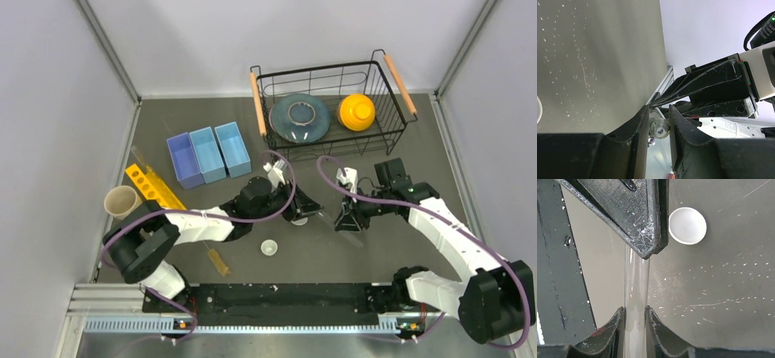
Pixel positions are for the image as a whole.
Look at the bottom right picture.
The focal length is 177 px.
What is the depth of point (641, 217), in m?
0.09
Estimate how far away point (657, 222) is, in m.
0.09
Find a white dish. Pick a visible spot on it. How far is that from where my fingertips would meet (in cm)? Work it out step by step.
Where the fingertips would meet: pixel (636, 312), depth ≈ 14.9 cm
White dish: pixel (688, 225), depth ≈ 23.8 cm
Forward = object depth - fingertip depth = 23.8 - 14.9 = 8.9 cm
Right of the fingertips ≈ 6.8 cm
Down from the fingertips ≈ -10.6 cm
Distance = √(forward² + right² + down²) = √(8.9² + 6.8² + (-10.6)²) = 15.4 cm
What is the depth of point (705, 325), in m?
0.23
